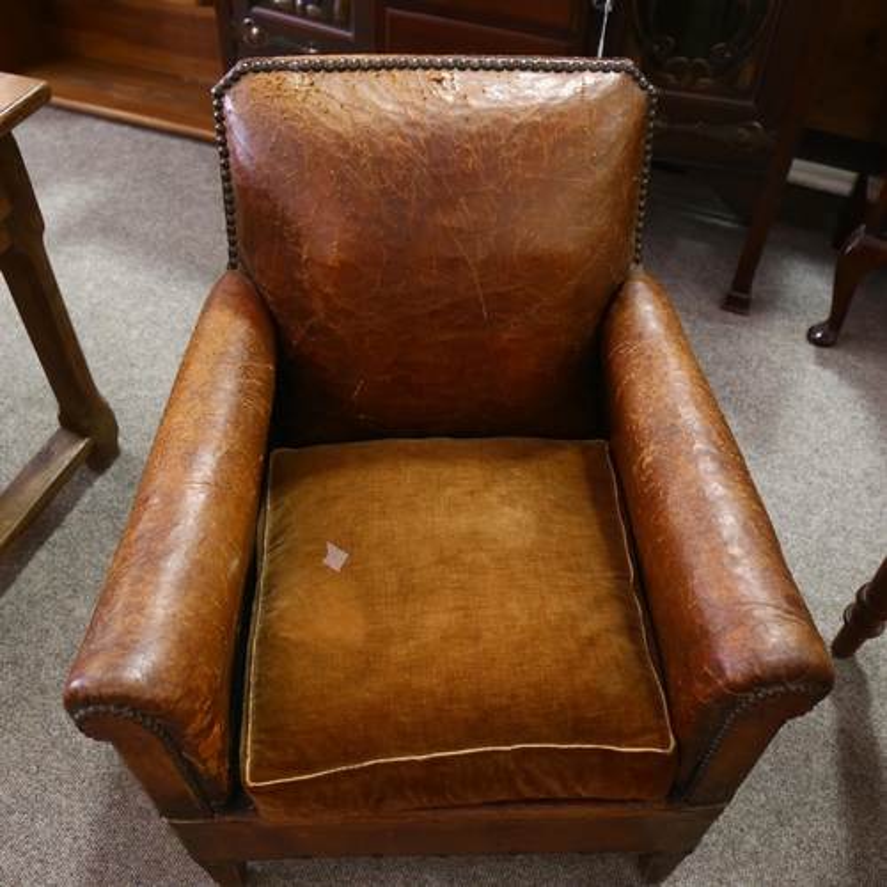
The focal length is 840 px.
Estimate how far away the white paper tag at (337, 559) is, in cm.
104.5
